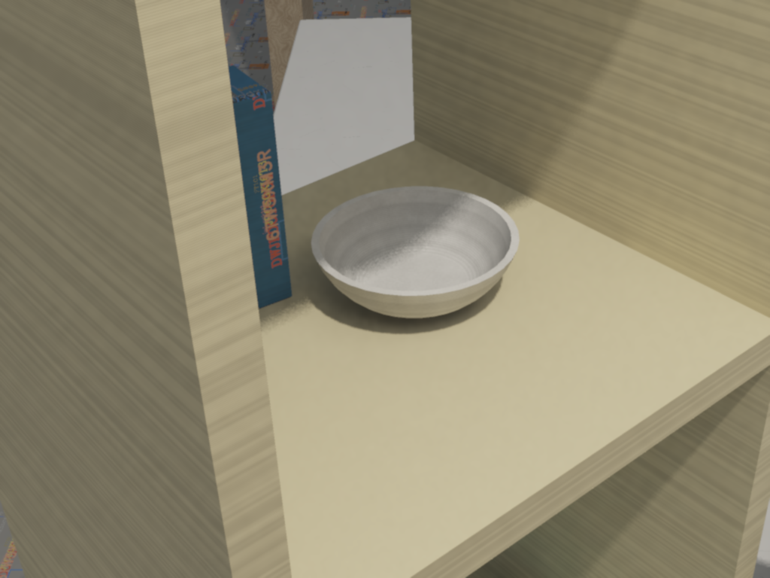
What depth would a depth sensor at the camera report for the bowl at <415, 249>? It's about 46.0 cm away.
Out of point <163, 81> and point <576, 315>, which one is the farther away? Point <576, 315> is the more distant one.
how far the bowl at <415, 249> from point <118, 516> I'd say 17.8 cm.
